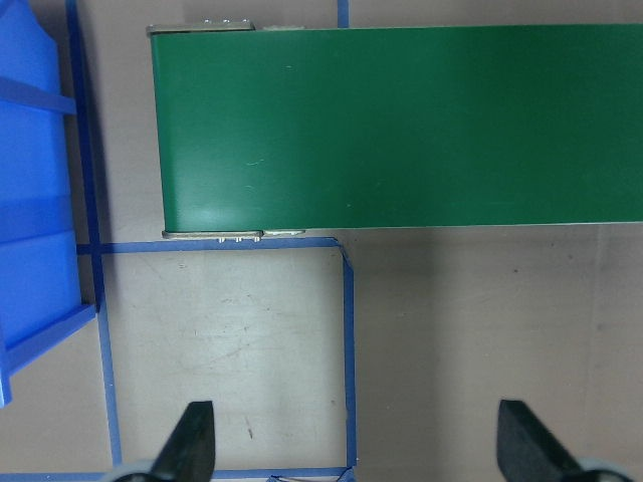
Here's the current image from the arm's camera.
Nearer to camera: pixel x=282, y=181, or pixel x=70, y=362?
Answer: pixel x=282, y=181
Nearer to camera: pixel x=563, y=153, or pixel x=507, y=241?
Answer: pixel x=563, y=153
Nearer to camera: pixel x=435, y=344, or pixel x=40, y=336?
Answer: pixel x=40, y=336
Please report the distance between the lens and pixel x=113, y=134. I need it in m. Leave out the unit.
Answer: 0.426
